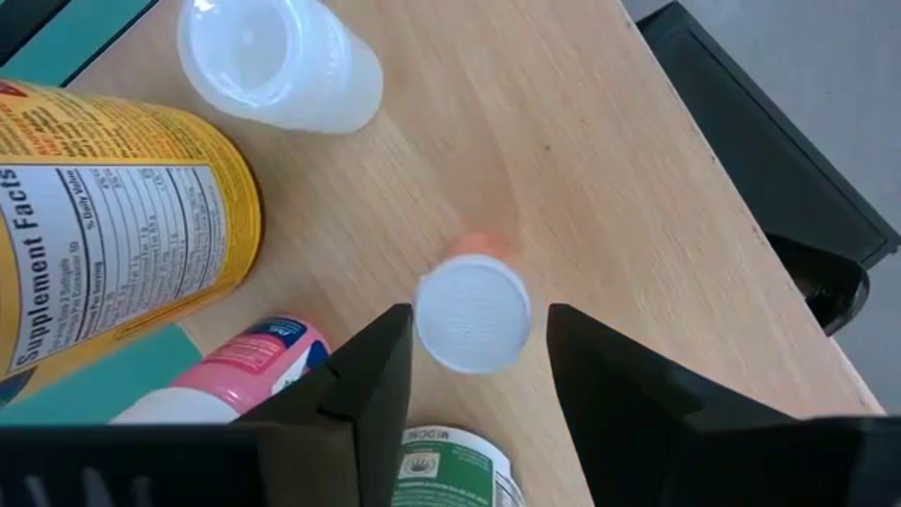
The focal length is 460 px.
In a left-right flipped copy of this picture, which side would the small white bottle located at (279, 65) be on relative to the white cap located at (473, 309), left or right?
Right.
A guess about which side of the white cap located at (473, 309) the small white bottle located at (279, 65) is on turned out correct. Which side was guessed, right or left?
Left.
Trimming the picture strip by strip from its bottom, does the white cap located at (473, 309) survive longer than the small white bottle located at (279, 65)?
No.
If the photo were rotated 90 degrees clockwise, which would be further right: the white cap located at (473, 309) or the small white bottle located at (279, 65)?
The small white bottle.
